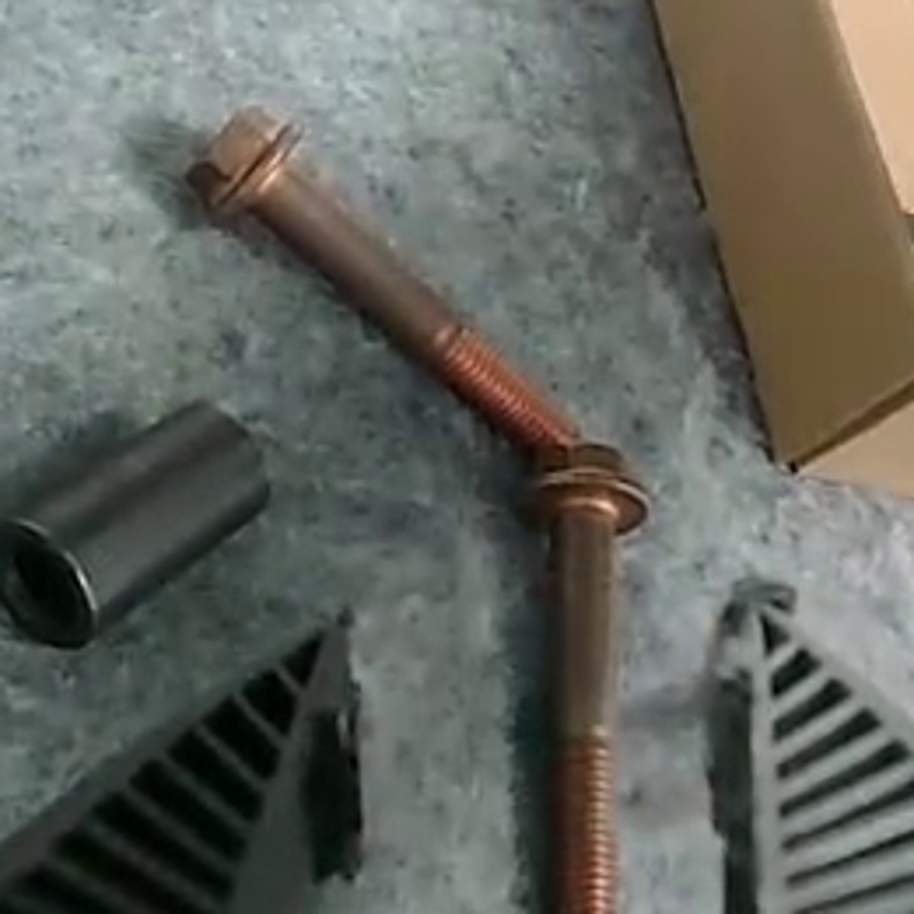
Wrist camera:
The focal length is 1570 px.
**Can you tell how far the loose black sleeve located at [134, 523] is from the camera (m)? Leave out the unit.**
0.186

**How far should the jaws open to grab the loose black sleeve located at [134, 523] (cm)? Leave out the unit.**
1.6

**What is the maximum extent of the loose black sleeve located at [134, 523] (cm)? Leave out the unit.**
3.6

